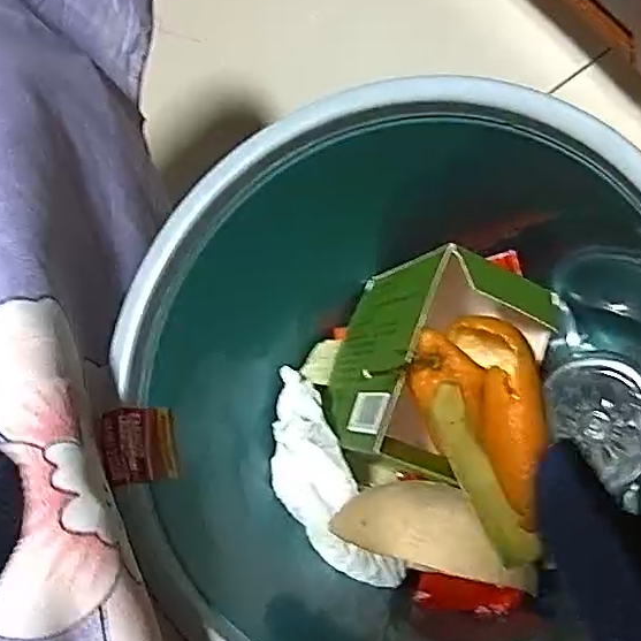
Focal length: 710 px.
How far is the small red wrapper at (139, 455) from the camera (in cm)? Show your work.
Real size ~ 3.1 cm
Edge pixels: (133, 407), (143, 483)
Apparent size = sqrt((143 - 133)**2 + (483 - 407)**2) = 77 px
Depth = focal length * real size / apparent size = 710 * 3.1 / 77 = 28.6 cm
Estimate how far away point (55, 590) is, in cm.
19.6
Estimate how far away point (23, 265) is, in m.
0.260
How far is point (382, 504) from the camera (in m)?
0.290
